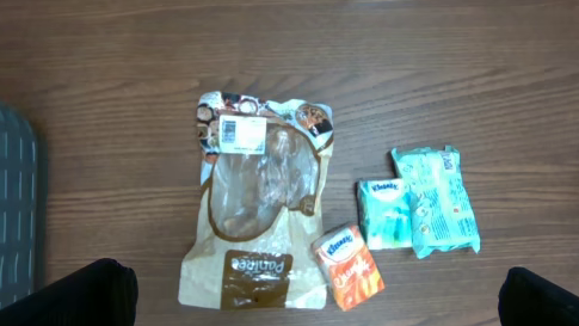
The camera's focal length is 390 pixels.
is the barcode label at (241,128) sitting to the left of the fingers? True or false?

True

Assess: does a 67 cm forward motion of the gripper take the fingertips past the barcode label? True or false?

True

